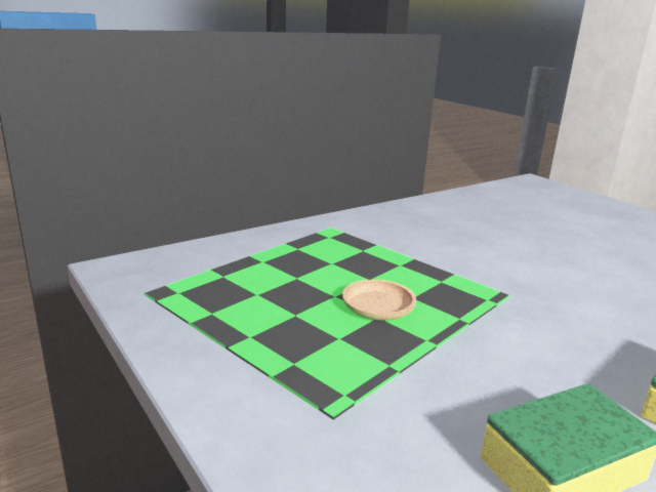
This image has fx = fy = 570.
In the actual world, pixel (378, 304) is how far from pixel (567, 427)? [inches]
8.6 inches
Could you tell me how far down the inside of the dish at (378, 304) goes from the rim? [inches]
0.3 inches
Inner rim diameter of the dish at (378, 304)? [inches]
2.4 inches
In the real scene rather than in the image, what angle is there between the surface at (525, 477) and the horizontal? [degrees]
90 deg
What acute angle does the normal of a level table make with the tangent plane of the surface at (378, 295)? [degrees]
88 deg
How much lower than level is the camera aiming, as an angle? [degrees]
23 deg
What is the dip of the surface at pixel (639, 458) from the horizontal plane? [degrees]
88 deg
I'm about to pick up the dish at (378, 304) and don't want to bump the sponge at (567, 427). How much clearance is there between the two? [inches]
6.1 inches
